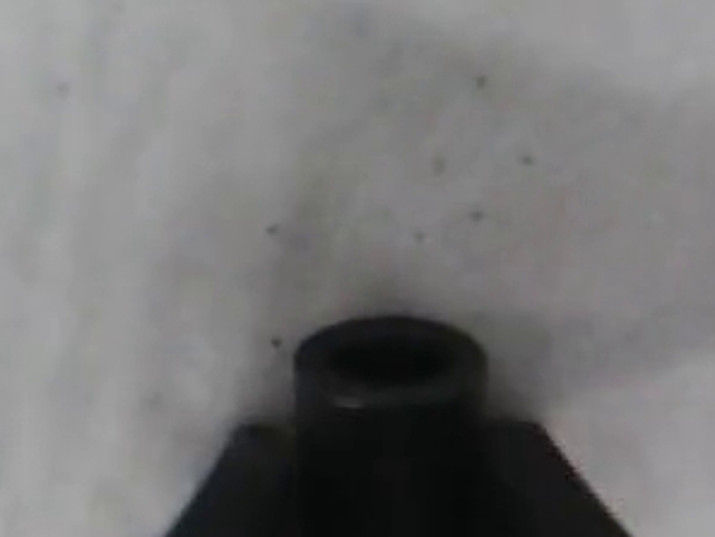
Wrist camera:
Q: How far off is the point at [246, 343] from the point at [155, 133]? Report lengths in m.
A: approx. 0.023m
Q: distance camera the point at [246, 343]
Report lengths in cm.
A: approx. 12.2cm
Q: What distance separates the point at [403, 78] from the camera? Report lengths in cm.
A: approx. 11.3cm
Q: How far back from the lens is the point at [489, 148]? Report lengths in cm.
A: approx. 11.6cm
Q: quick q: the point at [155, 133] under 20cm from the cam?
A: yes
